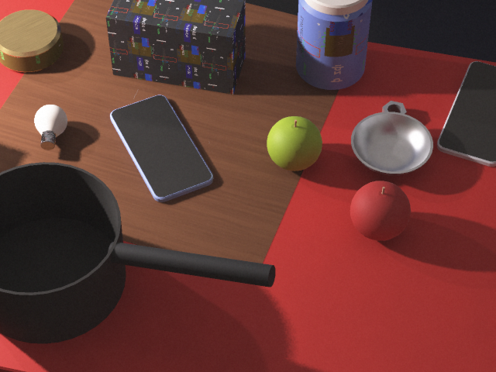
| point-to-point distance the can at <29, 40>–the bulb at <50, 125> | 14 centimeters |
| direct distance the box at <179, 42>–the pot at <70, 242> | 28 centimeters |
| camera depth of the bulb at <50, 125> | 137 centimeters |
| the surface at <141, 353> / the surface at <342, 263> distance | 24 centimeters |
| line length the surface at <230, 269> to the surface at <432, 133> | 38 centimeters |
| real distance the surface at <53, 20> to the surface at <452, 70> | 51 centimeters |
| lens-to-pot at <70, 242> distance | 130 centimeters |
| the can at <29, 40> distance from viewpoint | 146 centimeters |
